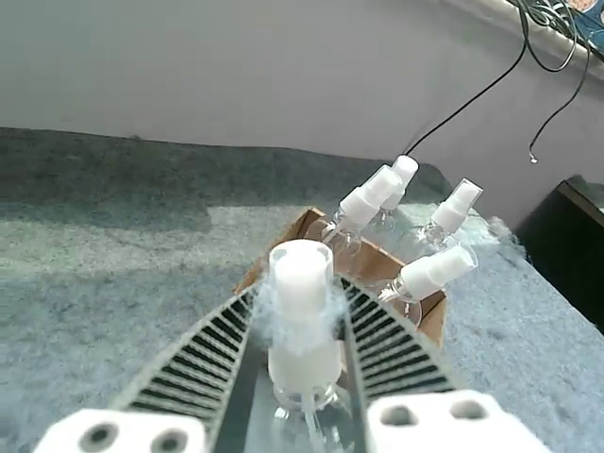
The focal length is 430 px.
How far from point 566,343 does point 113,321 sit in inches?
19.10

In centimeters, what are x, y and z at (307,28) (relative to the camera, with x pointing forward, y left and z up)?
(45.7, -0.5, 21.0)

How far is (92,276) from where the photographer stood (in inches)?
12.40

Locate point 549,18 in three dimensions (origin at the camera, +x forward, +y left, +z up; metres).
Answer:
(0.588, -0.342, 0.286)

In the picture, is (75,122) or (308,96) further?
(308,96)

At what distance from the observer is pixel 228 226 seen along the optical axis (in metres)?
0.42

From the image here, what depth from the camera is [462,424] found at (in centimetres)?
7.3

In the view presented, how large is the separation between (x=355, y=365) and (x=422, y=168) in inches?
26.31

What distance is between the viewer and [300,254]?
0.12 m

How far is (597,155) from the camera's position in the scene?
98.6cm

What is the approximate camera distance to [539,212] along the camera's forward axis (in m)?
1.08

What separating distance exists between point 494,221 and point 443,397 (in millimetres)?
644

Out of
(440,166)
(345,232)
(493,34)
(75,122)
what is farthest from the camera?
(440,166)

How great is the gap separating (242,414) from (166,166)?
1.306 ft

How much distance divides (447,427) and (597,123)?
1015 mm

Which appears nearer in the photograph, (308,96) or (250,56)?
(250,56)

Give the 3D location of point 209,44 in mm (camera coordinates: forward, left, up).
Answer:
(422, 92, 179)

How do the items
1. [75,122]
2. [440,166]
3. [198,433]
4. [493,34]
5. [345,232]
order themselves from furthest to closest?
1. [440,166]
2. [493,34]
3. [75,122]
4. [345,232]
5. [198,433]

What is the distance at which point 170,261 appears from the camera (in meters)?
0.35

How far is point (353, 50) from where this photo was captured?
0.50 meters

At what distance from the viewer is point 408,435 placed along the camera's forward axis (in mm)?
71

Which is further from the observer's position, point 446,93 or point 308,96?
point 446,93

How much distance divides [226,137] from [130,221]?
0.590 ft
